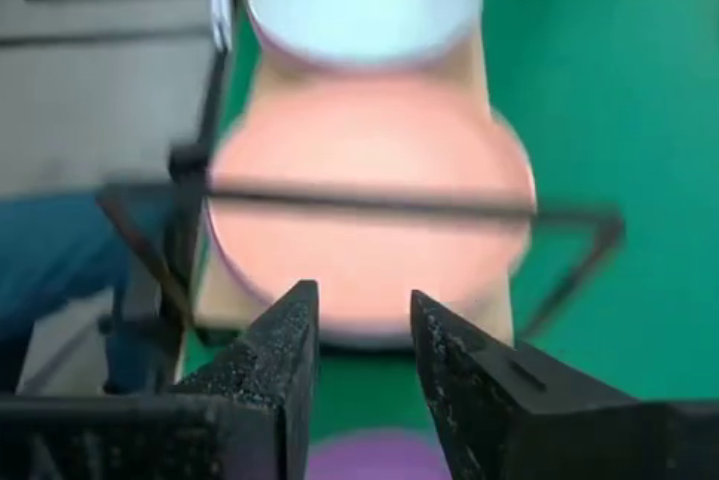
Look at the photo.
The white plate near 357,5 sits 35.3 centimeters from the gripper's fingertips.
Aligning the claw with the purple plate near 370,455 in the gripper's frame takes 2.3 centimeters right and 17.0 centimeters down.
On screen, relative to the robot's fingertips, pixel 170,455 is lower.
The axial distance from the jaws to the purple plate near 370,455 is 11.4 centimeters.
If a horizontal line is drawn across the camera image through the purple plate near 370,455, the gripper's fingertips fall above it.
